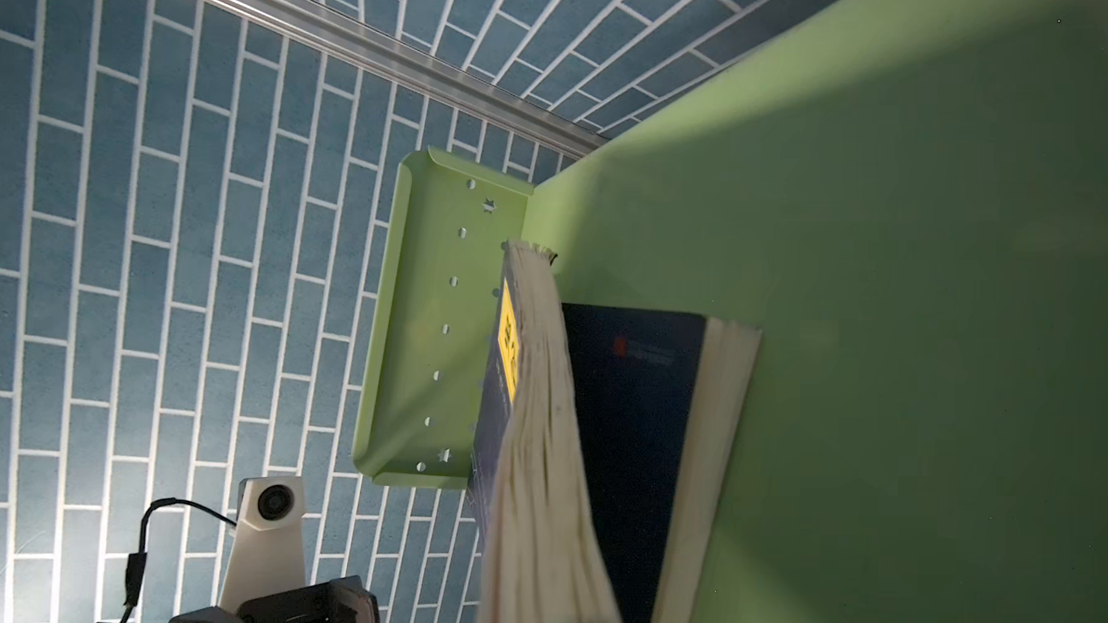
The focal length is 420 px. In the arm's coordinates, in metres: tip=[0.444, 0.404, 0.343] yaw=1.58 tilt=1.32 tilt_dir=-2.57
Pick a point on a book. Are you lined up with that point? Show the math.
Book: at (662, 370)
Going straight down, the gripper lands at: (661, 607)
Error right in the picture ≈ 0.022 m
Error up in the picture ≈ 0.054 m
Picture right, in the arm's axes = (cos(yaw), sin(yaw)) = (cos(1.58), sin(1.58)) = (-0.009, 1.000)
Picture up, in the arm's axes = (-sin(yaw), cos(yaw)) = (-1.000, -0.009)
Move = error right × picture right + error up × picture up = 0.022 × (-0.009, 1.000) + 0.054 × (-1.000, -0.009) = (-0.054, 0.022) m
New position = tip + move = (0.444, 0.404) + (-0.054, 0.022) = (0.390, 0.426) m
Length of the move = √((-0.054)² + 0.022²) = 0.058 m
Lined up (within 0.02 m)? 0.058 ≥ 0.02, so no
